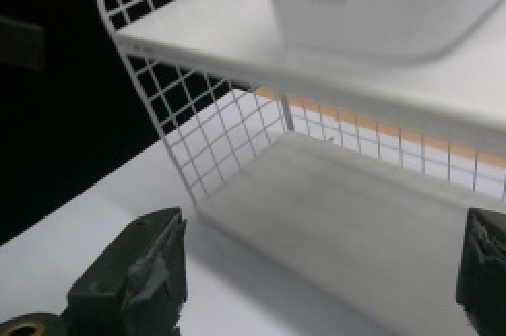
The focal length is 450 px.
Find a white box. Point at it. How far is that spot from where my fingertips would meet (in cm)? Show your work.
Where the fingertips would meet: at (319, 240), depth ≈ 11.2 cm
White box: at (393, 13), depth ≈ 19.6 cm
Forward = object depth - fingertip depth = 19.6 - 11.2 = 8.4 cm
Right of the fingertips ≈ 3.9 cm
Down from the fingertips ≈ -9.5 cm
Straight-line distance = √(forward² + right² + down²) = √(8.4² + 3.9² + (-9.5)²) = 13.3 cm
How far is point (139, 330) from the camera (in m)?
0.073
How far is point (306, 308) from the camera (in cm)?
37.0
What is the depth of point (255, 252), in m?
0.429
